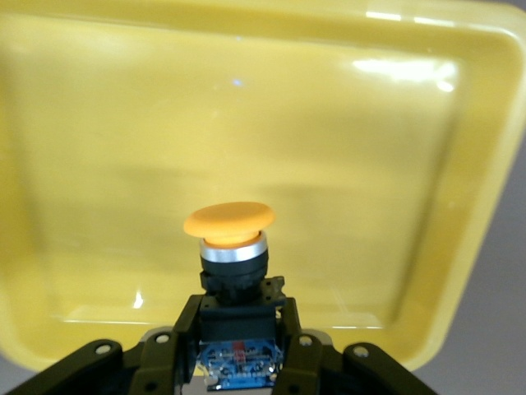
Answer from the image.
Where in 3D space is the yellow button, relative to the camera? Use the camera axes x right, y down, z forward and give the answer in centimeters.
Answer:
(-1.6, 1.1, 13.2)
